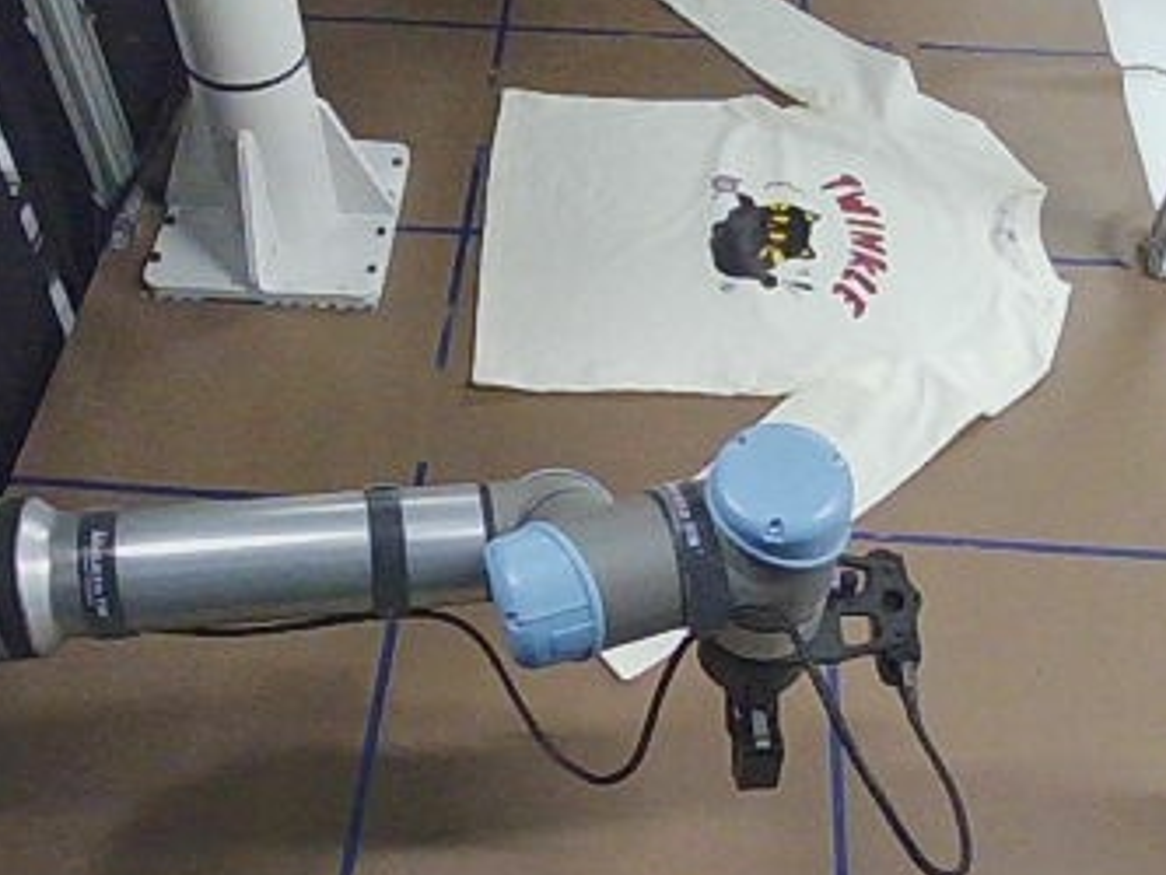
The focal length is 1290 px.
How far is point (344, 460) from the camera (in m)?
1.284
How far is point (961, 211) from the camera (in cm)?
150.1
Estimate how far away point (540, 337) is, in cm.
138.4
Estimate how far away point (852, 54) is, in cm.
167.3
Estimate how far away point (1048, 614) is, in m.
1.189
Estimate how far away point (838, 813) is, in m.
1.074
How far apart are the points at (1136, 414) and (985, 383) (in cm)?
15.3
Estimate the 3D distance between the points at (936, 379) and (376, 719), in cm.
66.6
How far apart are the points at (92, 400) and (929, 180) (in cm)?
97.7
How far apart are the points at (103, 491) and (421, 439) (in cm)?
31.3
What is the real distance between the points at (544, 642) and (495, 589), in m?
0.037
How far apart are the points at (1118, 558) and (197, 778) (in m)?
0.861
